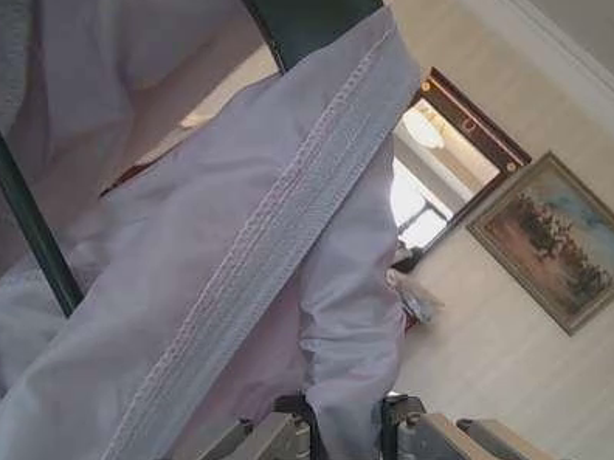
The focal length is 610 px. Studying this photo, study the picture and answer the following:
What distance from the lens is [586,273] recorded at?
324.9 centimetres

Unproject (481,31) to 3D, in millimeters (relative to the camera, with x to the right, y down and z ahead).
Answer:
(1003, -1139, 3540)

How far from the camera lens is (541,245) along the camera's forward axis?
3.314 metres

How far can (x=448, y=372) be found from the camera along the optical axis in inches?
131.86

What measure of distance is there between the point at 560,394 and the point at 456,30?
2.142 metres

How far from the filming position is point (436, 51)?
357.7 cm

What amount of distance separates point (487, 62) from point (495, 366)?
172.5 cm

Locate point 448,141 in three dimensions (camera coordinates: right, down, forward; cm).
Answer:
(80.4, -49.8, 346.4)

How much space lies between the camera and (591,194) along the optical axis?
3.296 m

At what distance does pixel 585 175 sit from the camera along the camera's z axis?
3.324 m

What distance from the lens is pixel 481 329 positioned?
3.340 meters

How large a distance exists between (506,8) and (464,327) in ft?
6.048

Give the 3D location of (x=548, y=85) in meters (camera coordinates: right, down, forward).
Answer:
(1.351, -0.806, 3.425)

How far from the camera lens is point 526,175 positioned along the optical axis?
11.075 ft

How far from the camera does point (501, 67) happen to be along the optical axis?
3.491 m

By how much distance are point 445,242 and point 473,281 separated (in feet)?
0.879
